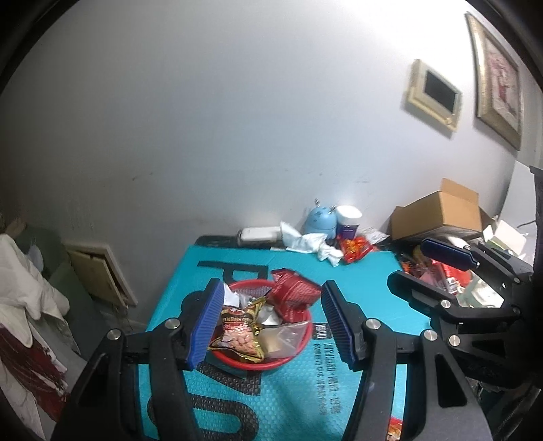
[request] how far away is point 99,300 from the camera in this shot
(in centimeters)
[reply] 85.6 centimeters.
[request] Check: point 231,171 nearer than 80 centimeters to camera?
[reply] yes
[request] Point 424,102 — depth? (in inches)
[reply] Estimated at 15.0 inches.
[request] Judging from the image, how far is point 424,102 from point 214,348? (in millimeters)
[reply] Looks like 747 millimeters.
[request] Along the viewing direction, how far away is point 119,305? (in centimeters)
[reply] Roughly 79.9 centimeters from the viewpoint.
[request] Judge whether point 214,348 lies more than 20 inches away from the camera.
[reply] no
